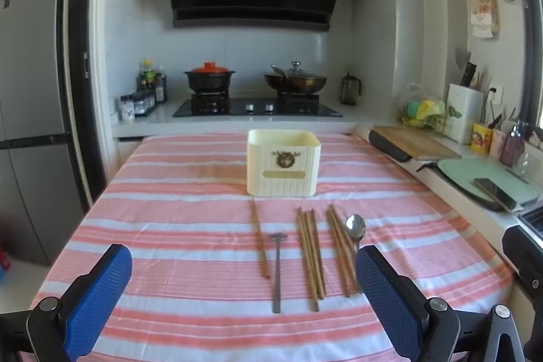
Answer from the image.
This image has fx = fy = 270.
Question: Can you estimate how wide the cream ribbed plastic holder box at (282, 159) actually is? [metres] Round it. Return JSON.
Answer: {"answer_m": 0.16}

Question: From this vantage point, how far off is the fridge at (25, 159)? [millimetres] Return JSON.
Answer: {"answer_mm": 945}

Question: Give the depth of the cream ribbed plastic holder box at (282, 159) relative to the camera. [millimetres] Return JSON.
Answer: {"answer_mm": 562}

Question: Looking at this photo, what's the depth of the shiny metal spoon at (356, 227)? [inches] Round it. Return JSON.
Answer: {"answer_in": 18}

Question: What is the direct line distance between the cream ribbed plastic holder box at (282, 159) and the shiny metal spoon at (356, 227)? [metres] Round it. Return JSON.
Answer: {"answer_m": 0.21}

